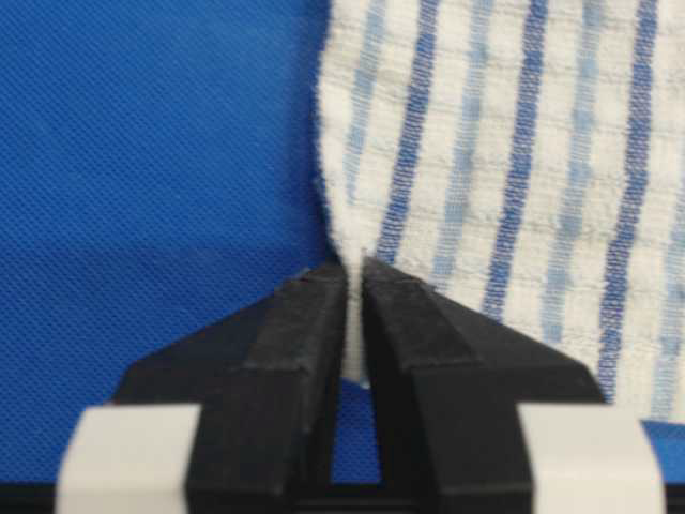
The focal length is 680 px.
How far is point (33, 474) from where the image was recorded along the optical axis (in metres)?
0.158

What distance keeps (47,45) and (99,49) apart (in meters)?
0.012

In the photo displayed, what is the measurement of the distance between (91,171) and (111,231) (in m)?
0.015

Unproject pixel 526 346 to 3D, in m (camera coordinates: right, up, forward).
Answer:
(0.026, -0.012, 0.090)

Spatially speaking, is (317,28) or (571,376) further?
(317,28)

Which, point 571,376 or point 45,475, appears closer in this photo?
point 571,376

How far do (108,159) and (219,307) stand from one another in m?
0.044

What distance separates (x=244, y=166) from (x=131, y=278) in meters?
0.038

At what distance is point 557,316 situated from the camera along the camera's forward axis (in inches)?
6.97

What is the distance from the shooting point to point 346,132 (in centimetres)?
17.4

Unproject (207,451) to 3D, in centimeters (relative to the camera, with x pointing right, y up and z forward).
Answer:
(-1.2, -2.0, 6.8)

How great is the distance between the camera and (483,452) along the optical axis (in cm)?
6.7

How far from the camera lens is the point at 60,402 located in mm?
159

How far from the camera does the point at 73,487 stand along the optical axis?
0.065 metres

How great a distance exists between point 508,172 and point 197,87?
81 mm

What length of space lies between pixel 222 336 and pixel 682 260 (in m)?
0.124

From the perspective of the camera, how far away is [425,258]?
0.175 meters

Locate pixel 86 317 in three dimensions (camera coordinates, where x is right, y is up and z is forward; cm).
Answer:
(-5.7, -1.5, 16.0)

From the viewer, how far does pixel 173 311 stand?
0.162m

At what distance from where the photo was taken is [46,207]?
15.9 cm
